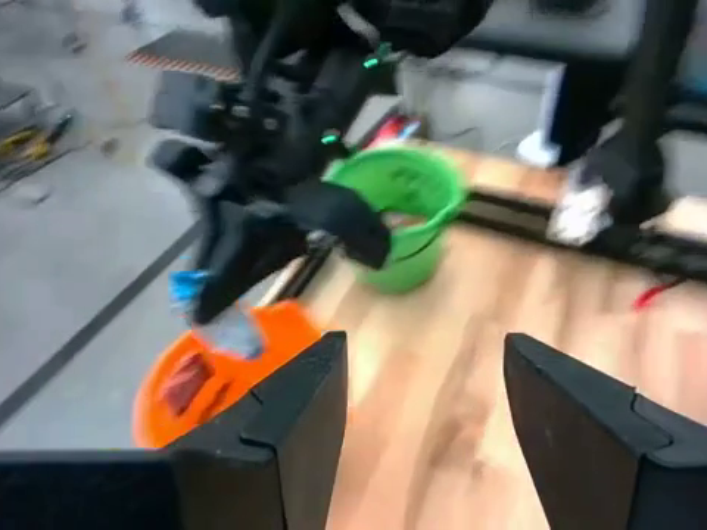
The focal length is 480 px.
Q: Identify the one closer to the camera: the surface at (535, 320) or the surface at (491, 41). Use a full sentence.
A: Comparing the surface at (535, 320) with the surface at (491, 41), the nearer to the camera is the surface at (535, 320).
Q: Identify the one closer to the camera: the surface at (445, 305) or the surface at (115, 299). Use a full sentence.
A: Comparing the surface at (445, 305) with the surface at (115, 299), the nearer to the camera is the surface at (445, 305).
Q: Identify the one closer to the camera: the surface at (196, 323) or the surface at (39, 86). Use a full sentence.
A: Comparing the surface at (196, 323) with the surface at (39, 86), the nearer to the camera is the surface at (196, 323).
